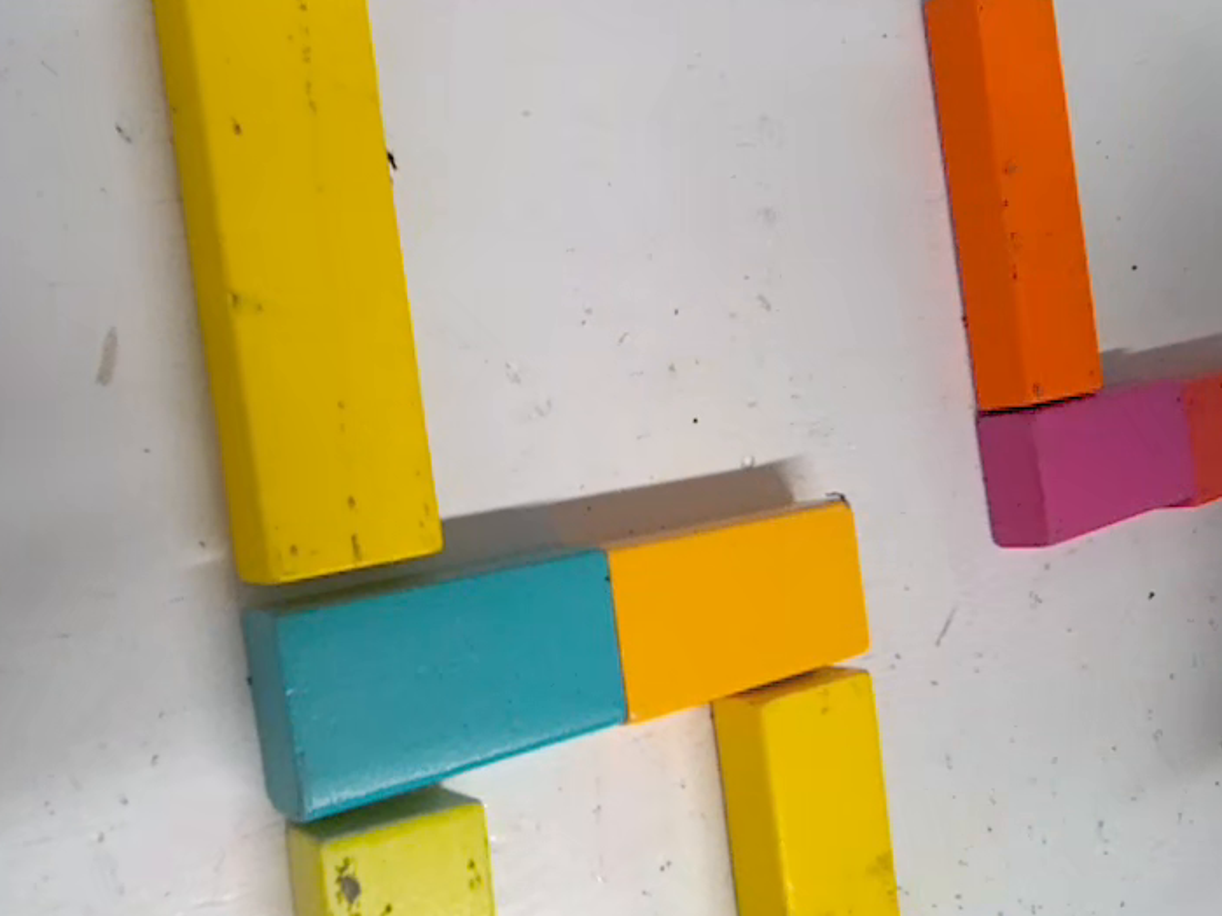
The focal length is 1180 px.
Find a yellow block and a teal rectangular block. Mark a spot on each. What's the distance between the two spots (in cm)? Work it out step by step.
Yellow block: at (266, 55), depth ~ 17.3 cm
Teal rectangular block: at (418, 680), depth ~ 18.1 cm
Gap across the image ~ 9.0 cm
Depth gap = 18.1 - 17.3 = 0.8 cm
Straight-line distance = sqrt(gap across the image**2 + depth gap**2) = sqrt(9.0**2 + 0.8**2) = 9.0 cm
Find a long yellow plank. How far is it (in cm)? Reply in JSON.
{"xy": [791, 733], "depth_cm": 22.0}
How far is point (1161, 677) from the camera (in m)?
0.307
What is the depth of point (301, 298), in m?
0.175
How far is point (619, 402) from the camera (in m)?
0.221
